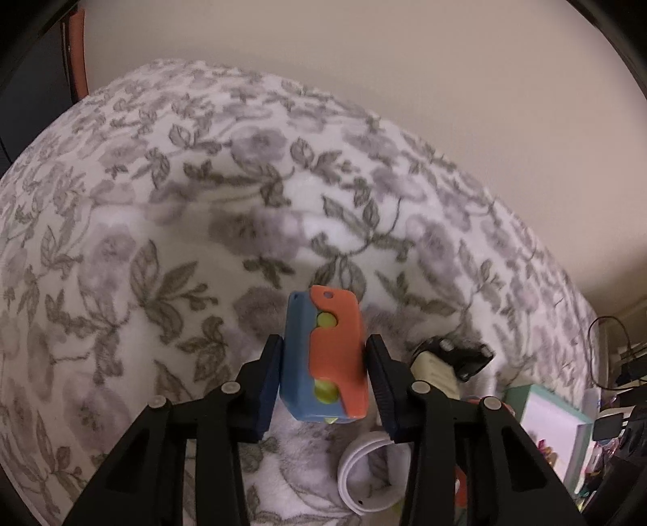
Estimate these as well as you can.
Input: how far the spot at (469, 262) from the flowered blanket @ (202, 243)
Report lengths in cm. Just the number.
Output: 25.3
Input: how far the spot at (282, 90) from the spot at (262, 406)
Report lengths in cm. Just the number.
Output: 39.9
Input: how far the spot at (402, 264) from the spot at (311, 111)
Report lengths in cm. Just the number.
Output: 24.3
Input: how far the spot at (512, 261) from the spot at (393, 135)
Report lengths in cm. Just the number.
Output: 23.7
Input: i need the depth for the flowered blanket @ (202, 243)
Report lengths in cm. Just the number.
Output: 17.0
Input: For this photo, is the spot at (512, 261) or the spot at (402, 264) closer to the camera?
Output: spot at (402, 264)
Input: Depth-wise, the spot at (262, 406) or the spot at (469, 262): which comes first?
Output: spot at (262, 406)
